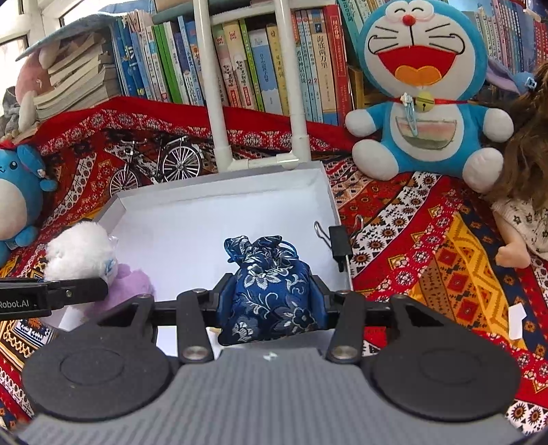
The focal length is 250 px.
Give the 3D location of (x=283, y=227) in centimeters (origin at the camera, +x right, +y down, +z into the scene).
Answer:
(1.2, 0.8, 25.7)

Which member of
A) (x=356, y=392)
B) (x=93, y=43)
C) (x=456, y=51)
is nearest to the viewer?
(x=356, y=392)

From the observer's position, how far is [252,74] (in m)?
0.346

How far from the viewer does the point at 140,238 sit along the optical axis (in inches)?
11.13

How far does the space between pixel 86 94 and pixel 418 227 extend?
1.598 ft

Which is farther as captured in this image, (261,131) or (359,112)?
(261,131)

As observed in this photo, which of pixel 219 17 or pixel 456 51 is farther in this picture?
pixel 219 17

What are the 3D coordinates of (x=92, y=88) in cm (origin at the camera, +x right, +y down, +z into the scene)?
(-27.6, -20.0, 28.3)

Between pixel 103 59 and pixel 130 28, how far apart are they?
0.063 meters

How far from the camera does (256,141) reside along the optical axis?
0.356 m

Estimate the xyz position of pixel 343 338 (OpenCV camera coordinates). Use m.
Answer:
(0.020, 0.033, 0.063)

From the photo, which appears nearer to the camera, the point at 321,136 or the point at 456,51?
the point at 456,51

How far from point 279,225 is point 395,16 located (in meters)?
0.278

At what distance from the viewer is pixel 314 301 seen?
11.6 centimetres

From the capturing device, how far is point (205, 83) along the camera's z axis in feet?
0.976

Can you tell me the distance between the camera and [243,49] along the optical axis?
32.0 cm

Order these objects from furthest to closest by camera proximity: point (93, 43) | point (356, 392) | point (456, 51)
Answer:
point (93, 43) > point (456, 51) > point (356, 392)

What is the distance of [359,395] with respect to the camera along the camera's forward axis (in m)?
0.040

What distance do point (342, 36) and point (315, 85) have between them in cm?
9.3

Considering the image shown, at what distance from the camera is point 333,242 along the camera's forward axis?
0.615 ft

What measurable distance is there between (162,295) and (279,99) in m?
0.332

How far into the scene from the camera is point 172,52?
30.7cm

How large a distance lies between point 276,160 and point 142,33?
0.946ft
